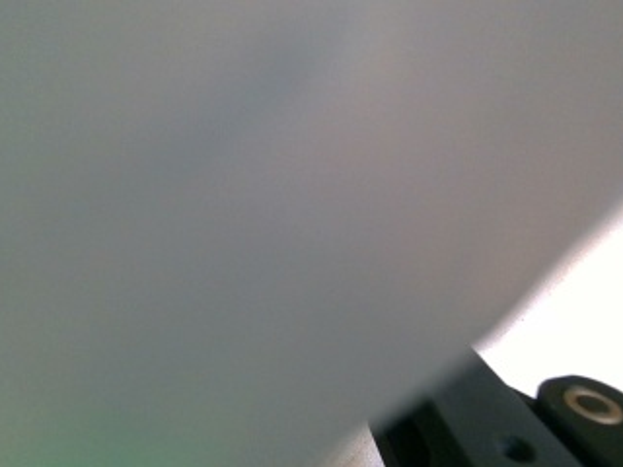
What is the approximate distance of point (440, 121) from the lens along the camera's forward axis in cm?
15.8

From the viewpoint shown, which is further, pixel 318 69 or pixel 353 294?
pixel 318 69

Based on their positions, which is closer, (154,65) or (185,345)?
(185,345)

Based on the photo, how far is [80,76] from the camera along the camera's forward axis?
5.96 inches

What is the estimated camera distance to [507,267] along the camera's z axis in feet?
0.39

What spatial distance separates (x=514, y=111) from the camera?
0.16m

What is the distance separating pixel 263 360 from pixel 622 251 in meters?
0.12

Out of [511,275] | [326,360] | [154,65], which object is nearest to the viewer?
[326,360]

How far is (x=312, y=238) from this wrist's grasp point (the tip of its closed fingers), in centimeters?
1.0

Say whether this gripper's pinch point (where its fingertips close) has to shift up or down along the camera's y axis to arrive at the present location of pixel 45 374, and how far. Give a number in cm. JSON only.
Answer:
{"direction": "down", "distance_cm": 2.6}

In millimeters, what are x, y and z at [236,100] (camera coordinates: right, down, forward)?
(-28, -49, 154)

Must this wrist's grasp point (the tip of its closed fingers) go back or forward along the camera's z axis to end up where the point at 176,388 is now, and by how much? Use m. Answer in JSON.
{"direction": "back", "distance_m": 0.020}

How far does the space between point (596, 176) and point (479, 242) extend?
0.06 metres

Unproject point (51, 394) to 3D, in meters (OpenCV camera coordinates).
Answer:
(-0.059, 0.036, 0.091)

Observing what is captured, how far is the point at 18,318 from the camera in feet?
0.33

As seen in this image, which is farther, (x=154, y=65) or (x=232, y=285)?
(x=154, y=65)

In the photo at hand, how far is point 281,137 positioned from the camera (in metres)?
0.15

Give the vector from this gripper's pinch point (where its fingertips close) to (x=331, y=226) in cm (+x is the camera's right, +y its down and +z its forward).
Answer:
(0.3, -0.8, 1.2)

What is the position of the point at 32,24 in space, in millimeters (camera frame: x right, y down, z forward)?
(-110, -82, 157)

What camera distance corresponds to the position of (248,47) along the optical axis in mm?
164

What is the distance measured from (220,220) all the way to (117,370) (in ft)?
0.16

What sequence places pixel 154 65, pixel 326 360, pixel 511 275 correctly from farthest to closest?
1. pixel 154 65
2. pixel 511 275
3. pixel 326 360

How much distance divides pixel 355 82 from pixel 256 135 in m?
0.05

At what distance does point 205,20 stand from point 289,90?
47mm

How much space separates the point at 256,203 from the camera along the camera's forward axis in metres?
0.13

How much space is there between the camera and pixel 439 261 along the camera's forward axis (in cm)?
11.7

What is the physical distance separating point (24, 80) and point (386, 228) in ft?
0.46
